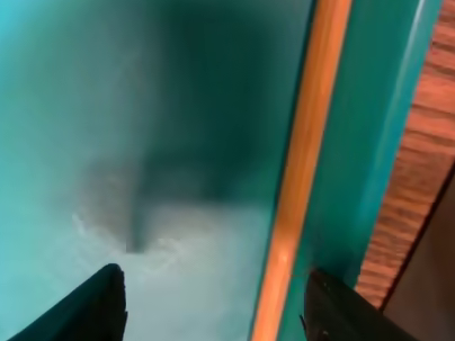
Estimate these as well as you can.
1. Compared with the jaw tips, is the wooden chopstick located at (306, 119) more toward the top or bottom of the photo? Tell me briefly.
The wooden chopstick located at (306, 119) is nearer the top of the photo than the jaw tips.
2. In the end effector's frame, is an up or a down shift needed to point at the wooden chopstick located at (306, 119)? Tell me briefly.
You'd move up.
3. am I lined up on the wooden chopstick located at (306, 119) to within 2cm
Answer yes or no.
No.
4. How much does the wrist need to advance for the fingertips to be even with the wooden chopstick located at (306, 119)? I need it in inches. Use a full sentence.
The axial distance from the jaws to the wooden chopstick located at (306, 119) is 0.5in.
